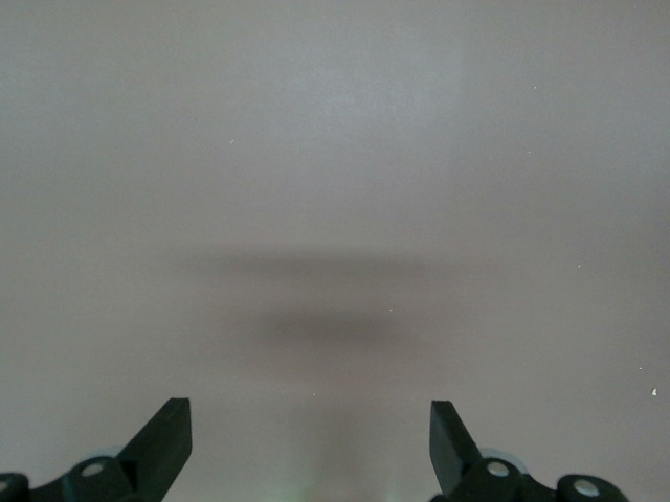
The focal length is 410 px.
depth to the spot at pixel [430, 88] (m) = 0.482
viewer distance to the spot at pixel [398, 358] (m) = 0.555
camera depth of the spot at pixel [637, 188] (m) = 0.505
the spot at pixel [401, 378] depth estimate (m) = 0.561
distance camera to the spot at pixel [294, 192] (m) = 0.508
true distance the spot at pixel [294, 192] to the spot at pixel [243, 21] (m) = 0.206
